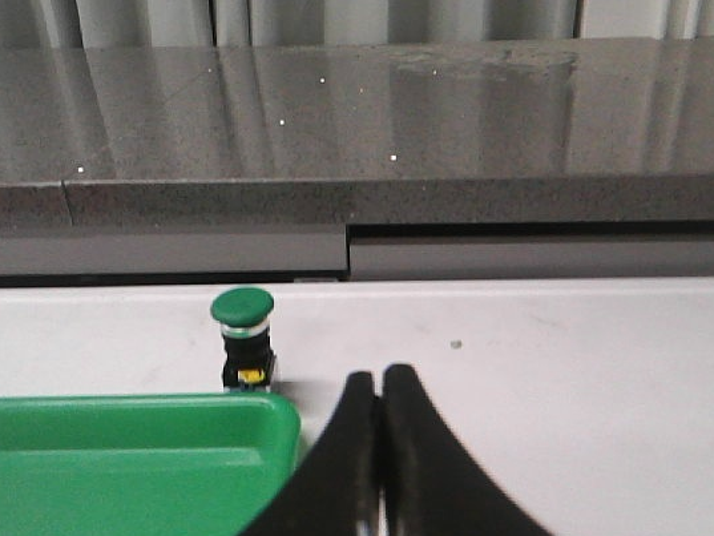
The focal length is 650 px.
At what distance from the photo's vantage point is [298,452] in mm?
396

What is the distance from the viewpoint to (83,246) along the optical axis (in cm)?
57.0

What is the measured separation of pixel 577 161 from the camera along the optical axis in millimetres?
539

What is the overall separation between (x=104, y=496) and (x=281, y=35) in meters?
0.900

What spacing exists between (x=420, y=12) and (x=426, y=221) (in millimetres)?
712

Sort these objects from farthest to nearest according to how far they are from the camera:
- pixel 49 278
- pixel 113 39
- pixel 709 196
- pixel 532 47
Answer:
1. pixel 113 39
2. pixel 532 47
3. pixel 49 278
4. pixel 709 196

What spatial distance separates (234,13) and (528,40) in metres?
0.487

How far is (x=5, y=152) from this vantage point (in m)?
0.614

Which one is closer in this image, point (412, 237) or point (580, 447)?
point (580, 447)

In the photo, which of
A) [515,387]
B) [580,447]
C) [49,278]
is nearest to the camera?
[580,447]

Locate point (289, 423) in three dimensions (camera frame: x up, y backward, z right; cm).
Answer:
(-9.0, -38.6, -3.9)

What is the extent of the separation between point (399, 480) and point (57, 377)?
1.482 ft

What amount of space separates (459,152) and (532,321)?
16.2 cm

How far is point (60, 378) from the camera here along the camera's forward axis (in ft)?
1.553

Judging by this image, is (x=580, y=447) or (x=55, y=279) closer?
(x=580, y=447)

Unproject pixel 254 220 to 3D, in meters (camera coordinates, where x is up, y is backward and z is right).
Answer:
(0.039, -0.539, -0.084)

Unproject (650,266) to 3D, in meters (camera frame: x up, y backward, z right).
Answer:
(0.001, -0.564, 0.255)

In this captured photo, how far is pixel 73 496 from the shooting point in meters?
0.377

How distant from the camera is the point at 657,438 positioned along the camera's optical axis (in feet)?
1.304

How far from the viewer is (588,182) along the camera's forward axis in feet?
1.682

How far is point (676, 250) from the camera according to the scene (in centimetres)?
55.5

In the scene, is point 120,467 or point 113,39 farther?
point 113,39

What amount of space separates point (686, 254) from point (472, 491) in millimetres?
552
